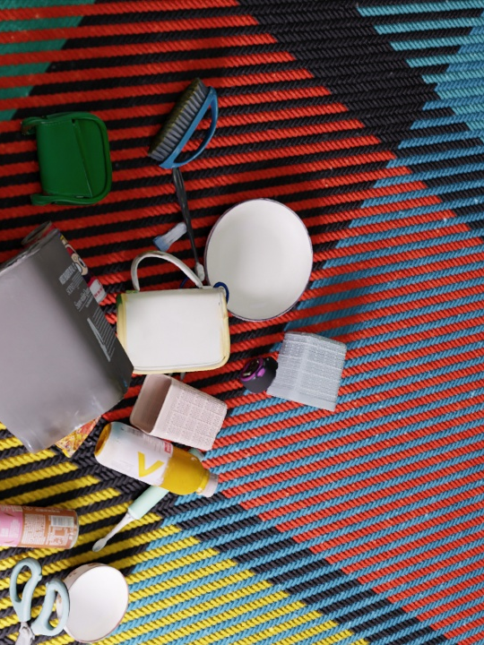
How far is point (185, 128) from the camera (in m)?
1.192
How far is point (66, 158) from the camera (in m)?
1.117
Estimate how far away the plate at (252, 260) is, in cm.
129.7
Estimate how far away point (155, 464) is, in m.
1.200
